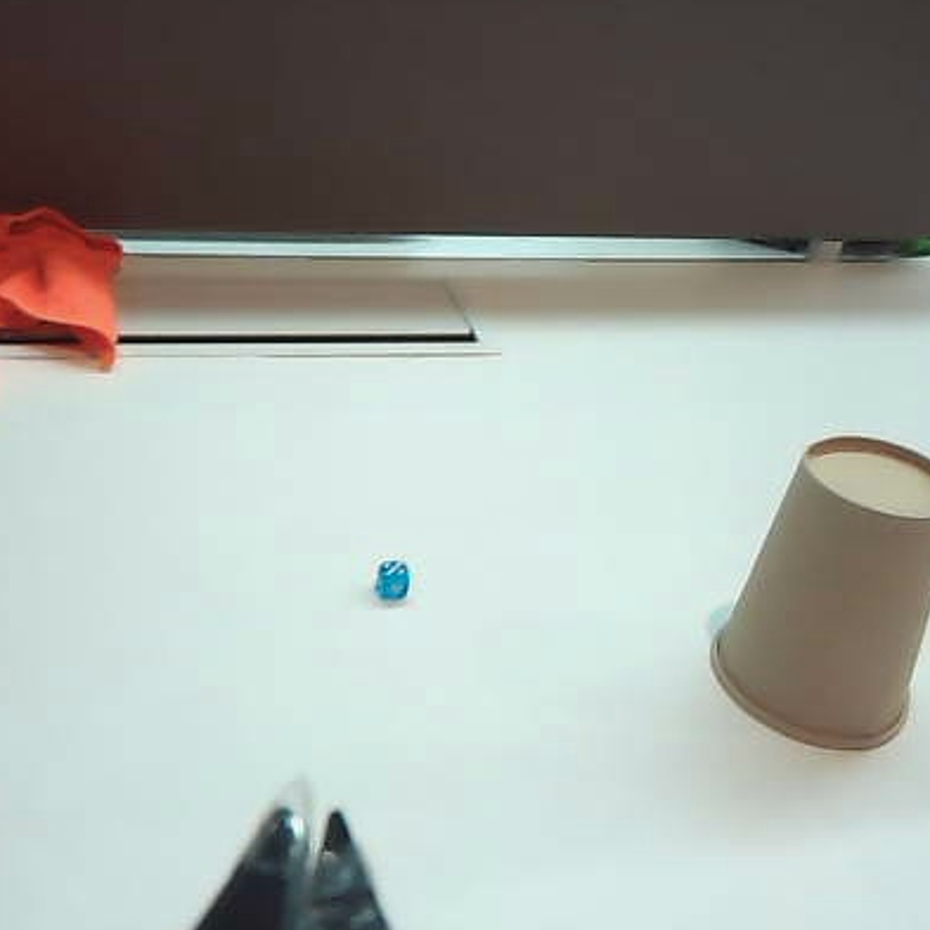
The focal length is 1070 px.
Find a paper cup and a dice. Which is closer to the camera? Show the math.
Paper cup: pixel (843, 590), depth ~ 36.7 cm
Dice: pixel (394, 580), depth ~ 43.4 cm
Compare the depths: 36.7 < 43.4
Answer: paper cup
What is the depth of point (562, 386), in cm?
61.6
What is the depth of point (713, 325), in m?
0.71
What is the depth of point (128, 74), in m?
0.65
